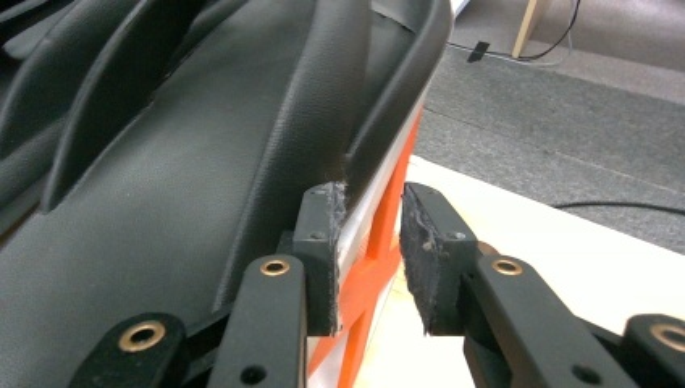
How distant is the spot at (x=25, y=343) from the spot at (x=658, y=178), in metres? About 1.373 m.
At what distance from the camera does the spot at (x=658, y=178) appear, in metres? The spot at (x=658, y=178) sits about 1.018 m away.
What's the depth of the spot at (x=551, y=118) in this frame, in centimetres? Looks like 118.5 cm.
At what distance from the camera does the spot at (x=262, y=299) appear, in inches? Roughly 2.4 in.
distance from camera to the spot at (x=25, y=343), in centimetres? The depth is 12.4 cm.
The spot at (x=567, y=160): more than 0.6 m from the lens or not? Yes
